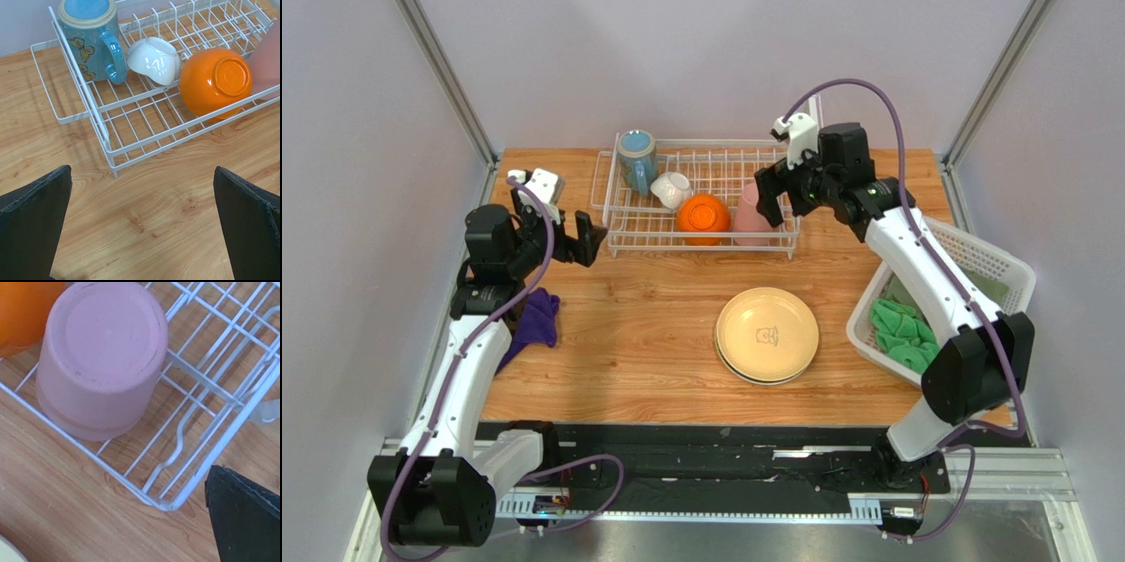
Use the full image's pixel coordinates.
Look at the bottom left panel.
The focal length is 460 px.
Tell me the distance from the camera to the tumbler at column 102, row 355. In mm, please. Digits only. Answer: 224
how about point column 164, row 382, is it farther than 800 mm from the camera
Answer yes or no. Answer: no
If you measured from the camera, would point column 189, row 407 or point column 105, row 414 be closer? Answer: point column 105, row 414
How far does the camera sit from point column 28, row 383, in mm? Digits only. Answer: 390
